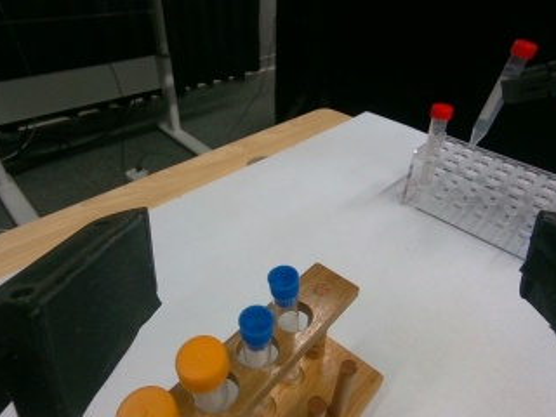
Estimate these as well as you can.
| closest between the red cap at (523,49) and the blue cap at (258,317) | blue cap |
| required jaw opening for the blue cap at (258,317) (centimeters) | 1.5 |
